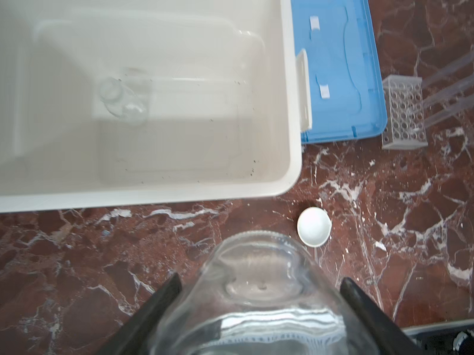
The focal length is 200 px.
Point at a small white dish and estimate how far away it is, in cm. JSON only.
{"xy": [313, 222], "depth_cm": 37.1}
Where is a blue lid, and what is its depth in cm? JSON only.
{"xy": [333, 31], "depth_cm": 42.4}
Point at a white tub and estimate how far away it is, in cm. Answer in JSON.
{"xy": [205, 56], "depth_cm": 32.4}
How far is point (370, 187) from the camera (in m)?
0.411
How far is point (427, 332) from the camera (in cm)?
39.4
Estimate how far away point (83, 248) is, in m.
0.326
